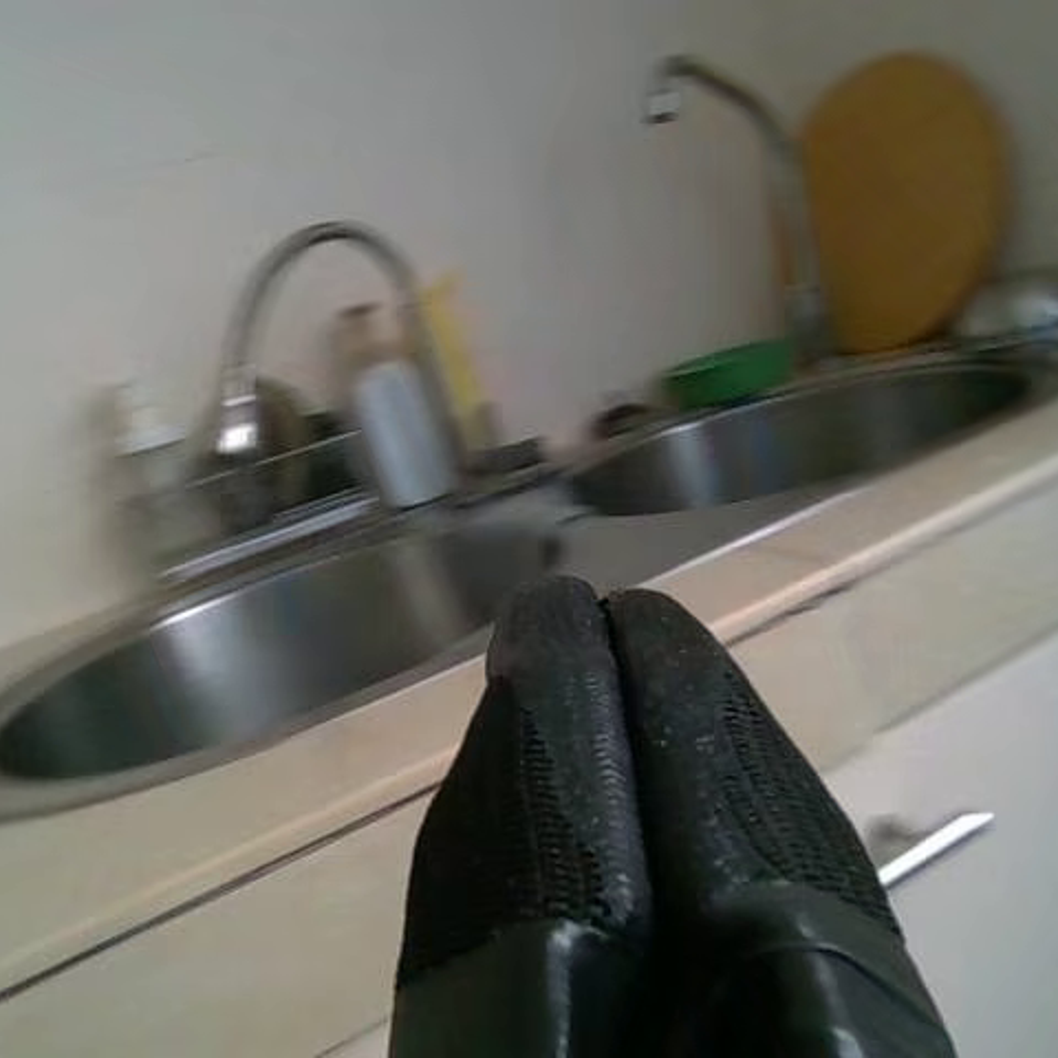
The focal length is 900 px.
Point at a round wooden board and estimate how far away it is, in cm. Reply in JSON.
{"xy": [902, 142], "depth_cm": 87.4}
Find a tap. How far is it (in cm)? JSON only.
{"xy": [805, 303], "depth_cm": 94.2}
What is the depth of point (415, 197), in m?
0.847
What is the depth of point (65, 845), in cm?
33.2
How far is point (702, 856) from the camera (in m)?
0.060
